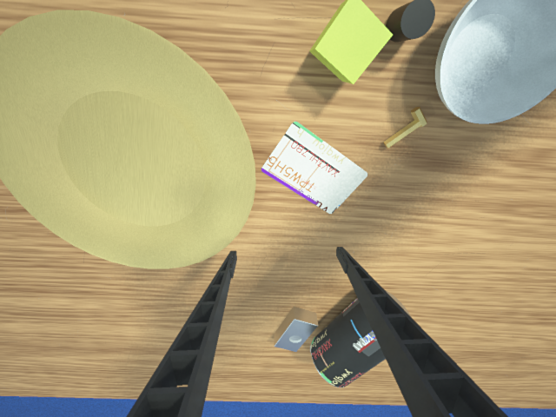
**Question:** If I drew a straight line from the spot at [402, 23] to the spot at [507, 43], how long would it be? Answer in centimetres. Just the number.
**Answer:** 9.0

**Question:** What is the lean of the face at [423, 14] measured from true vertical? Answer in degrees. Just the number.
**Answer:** 90

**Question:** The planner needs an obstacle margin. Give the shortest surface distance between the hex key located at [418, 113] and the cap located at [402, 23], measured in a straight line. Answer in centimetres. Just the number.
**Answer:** 5.0

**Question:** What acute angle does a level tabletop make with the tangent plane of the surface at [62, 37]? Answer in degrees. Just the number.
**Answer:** 15

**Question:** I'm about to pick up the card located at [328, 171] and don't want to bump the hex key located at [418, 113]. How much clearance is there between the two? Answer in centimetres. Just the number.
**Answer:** 2.7

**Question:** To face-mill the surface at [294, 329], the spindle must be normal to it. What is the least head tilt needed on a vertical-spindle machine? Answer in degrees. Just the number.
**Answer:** 1

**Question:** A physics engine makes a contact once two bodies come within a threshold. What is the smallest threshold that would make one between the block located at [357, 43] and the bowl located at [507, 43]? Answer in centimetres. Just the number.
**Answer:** 3.5

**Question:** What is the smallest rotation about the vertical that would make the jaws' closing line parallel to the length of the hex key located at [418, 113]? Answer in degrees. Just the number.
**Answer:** 39

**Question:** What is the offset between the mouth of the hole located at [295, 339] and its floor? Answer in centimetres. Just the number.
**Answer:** 0.3

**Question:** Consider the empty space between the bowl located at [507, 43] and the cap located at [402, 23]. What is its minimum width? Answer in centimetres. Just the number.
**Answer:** 1.1

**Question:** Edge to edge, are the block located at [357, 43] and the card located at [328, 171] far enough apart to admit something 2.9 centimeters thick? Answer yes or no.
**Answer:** Yes.

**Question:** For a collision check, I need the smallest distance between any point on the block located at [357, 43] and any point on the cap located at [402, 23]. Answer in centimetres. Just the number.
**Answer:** 0.8

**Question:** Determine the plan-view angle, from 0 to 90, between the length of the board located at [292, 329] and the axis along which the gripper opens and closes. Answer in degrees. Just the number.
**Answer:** 66

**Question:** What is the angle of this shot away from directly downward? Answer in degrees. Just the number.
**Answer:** 31

